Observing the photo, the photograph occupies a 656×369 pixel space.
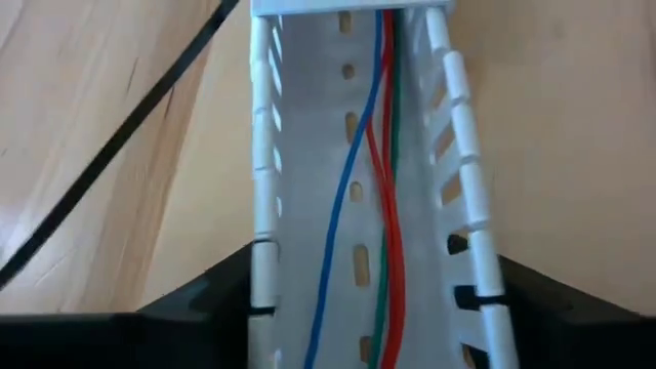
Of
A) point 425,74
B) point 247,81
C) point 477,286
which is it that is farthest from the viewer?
point 247,81

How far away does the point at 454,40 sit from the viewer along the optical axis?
13.8cm

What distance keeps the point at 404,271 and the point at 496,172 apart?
51 millimetres

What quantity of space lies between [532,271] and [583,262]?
59mm

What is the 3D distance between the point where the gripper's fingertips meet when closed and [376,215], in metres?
0.02

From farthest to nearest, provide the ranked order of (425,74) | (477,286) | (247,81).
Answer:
(247,81) → (425,74) → (477,286)

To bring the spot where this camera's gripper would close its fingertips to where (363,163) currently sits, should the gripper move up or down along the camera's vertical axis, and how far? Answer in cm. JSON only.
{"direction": "up", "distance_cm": 2.8}

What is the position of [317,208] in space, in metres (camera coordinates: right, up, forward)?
(-0.005, -0.008, 0.123)

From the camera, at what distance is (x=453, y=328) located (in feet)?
0.37

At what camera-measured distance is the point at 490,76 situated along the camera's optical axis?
134mm

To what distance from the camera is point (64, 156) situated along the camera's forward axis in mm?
135

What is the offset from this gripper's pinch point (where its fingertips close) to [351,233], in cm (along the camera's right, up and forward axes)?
(-0.3, 0.2, 1.2)

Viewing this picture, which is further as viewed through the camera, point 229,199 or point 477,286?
point 229,199

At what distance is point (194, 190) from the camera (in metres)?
0.13

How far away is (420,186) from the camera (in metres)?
0.12

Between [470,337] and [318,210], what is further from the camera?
[318,210]

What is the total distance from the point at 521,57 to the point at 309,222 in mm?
109

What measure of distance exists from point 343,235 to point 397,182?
0.091 feet

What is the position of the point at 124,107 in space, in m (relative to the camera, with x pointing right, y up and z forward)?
(-0.087, 0.034, 0.139)

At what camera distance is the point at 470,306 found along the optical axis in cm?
8.6

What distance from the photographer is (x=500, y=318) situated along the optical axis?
74mm

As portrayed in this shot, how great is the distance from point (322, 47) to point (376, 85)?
28mm

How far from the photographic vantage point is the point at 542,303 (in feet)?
0.20

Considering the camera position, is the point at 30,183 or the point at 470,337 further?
the point at 30,183

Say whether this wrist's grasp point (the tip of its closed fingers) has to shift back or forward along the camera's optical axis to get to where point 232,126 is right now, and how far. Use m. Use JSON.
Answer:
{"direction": "forward", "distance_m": 0.024}

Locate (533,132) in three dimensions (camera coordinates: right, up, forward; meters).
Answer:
(0.078, 0.021, 0.127)

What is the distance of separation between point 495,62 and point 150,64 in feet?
0.48
